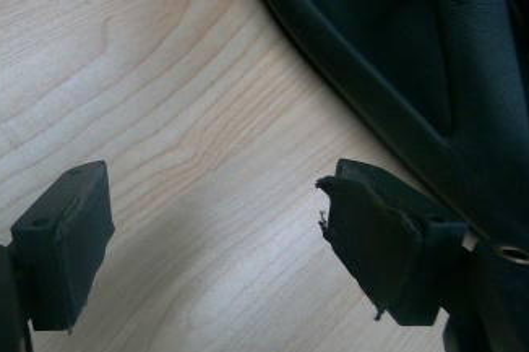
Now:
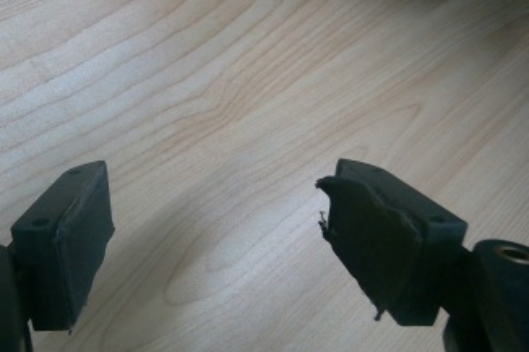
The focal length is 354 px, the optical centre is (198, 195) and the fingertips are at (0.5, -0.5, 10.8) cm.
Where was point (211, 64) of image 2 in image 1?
[185, 112]
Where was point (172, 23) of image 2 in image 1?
[144, 73]
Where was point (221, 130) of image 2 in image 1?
[198, 182]
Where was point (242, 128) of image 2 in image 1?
[220, 178]
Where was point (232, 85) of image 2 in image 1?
[208, 132]
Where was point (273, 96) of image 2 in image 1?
[250, 140]
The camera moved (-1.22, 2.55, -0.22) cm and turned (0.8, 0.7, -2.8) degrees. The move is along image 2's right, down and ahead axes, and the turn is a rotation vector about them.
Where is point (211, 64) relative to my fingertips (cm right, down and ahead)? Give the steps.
Same point in image 1: (185, 112)
Lens distortion: small
Without the rotation = (185, 112) rotated by (-0.8, -0.7, 2.8) degrees = (185, 117)
Disparity in y = 117 - 64 = 53 px
Pixels from centre = 117 - 195 = -78 px
Depth = (focal length * move down - pixels from centre * move ahead) / disparity = (354 * 2.55 - (-78) * (-0.22)) / 53 = (902.7 - 17.16) / 53 = 885.54 / 53 = 16.7 cm
Right of the camera = (x - centre x) * depth / focal length = (211 - 198) * 16.7 / 354 = 0.6 cm
Down from the camera = (y - centre y) * depth / focal length = (64 - 195) * 16.7 / 354 = -6.2 cm
Offset = (right, down, depth) - fingertips = (0.6, -6.2, 16.7) - (0.5, -0.5, 10.8) = (0.1, -5.7, 5.9) cm
Between the fingers? no
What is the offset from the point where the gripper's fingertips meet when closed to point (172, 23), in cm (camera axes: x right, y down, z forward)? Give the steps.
Same point in image 1: (144, 73)
Lens distortion: small
Without the rotation = (144, 73) rotated by (-0.8, -0.7, 2.8) degrees = (146, 76)
Disparity in y = 76 - 23 = 53 px
Pixels from centre = 76 - 195 = -119 px
Depth = (focal length * move down - pixels from centre * move ahead) / disparity = (354 * 2.55 - (-119) * (-0.22)) / 53 = (902.7 - 26.18) / 53 = 876.52 / 53 = 16.5 cm
Right of the camera = (x - centre x) * depth / focal length = (172 - 198) * 16.5 / 354 = -1.2 cm
Down from the camera = (y - centre y) * depth / focal length = (23 - 195) * 16.5 / 354 = -8.0 cm
Offset = (right, down, depth) - fingertips = (-1.2, -8.0, 16.5) - (0.5, -0.5, 10.8) = (-1.7, -7.5, 5.7) cm
Between the fingers? no
